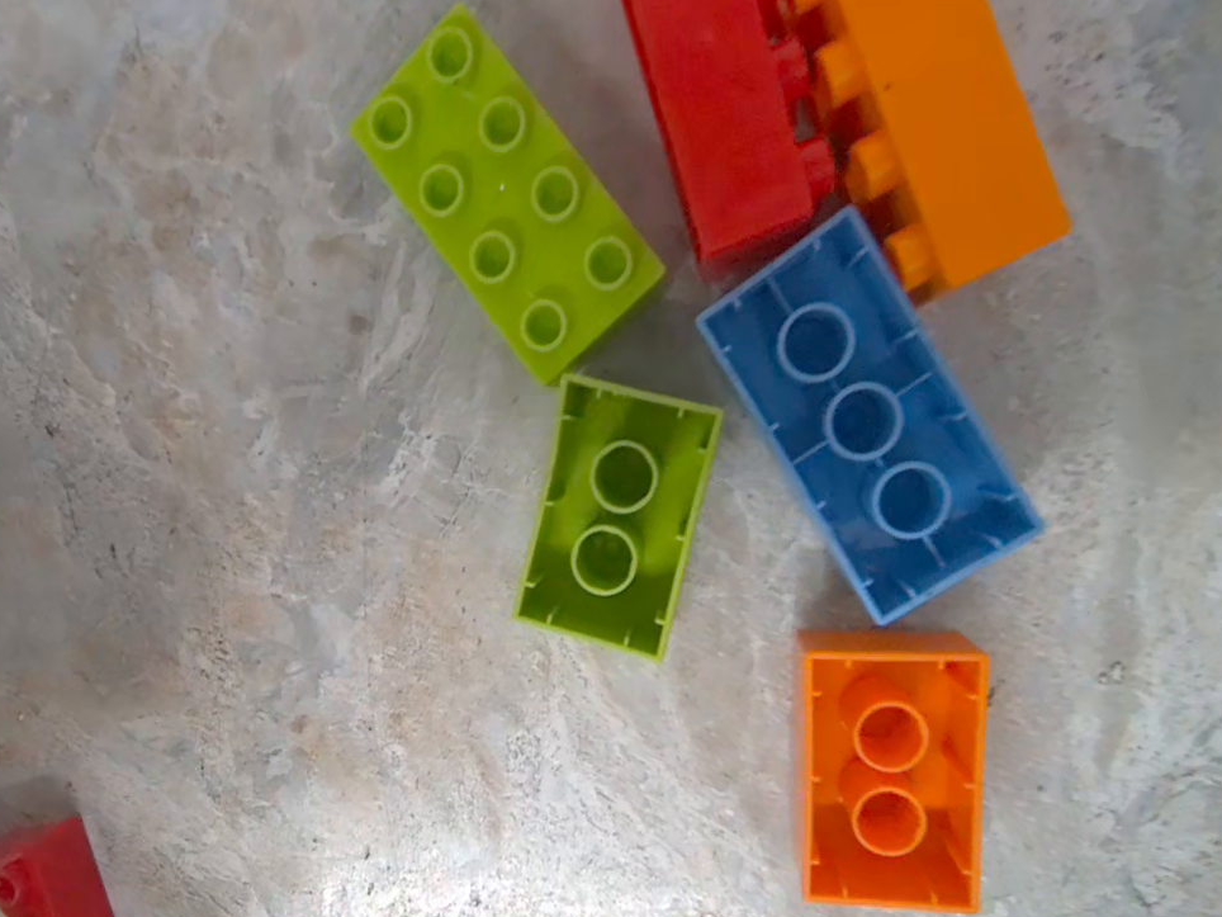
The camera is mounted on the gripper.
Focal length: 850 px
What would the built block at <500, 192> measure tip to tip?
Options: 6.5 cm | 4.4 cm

6.5 cm

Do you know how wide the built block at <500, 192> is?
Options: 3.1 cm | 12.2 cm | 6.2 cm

3.1 cm

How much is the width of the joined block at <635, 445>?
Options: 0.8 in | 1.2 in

1.2 in

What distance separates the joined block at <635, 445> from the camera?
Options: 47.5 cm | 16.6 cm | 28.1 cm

16.6 cm

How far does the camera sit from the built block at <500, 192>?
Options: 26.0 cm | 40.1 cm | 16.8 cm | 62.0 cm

16.8 cm

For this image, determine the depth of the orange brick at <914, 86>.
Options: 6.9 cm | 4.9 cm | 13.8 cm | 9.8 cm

13.8 cm

